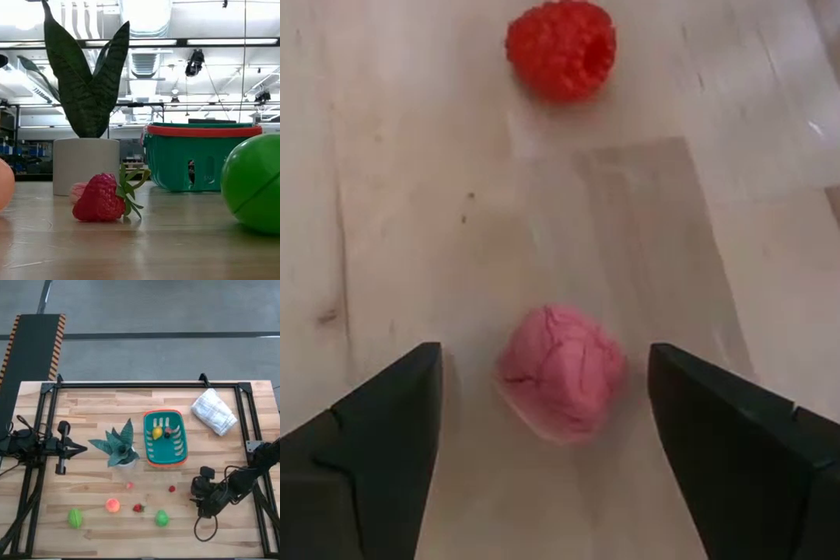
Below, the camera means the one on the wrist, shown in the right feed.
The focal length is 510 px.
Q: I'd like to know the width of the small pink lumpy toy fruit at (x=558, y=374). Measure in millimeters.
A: 24mm
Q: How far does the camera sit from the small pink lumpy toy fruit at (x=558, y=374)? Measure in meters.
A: 0.093m
